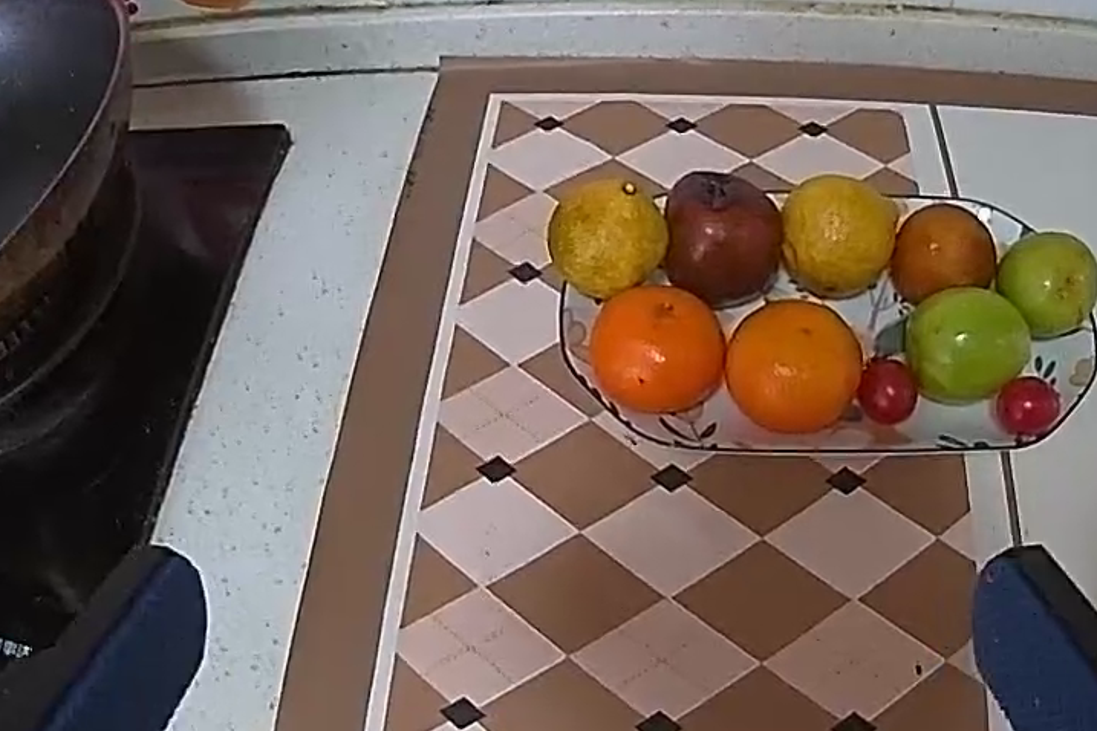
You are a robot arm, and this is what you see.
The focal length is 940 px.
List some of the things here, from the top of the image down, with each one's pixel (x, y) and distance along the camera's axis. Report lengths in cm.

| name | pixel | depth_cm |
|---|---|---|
| yellow fruit | [839, 233] | 44.4 |
| dark red apple | [725, 233] | 44.3 |
| yellow fruit | [606, 237] | 43.5 |
| orange fruit | [943, 245] | 43.8 |
| green fruit | [964, 343] | 40.6 |
| orange fruit | [657, 349] | 41.3 |
| orange fruit | [794, 366] | 40.4 |
| small red tomato | [888, 389] | 41.8 |
| small red tomato | [1028, 406] | 39.7 |

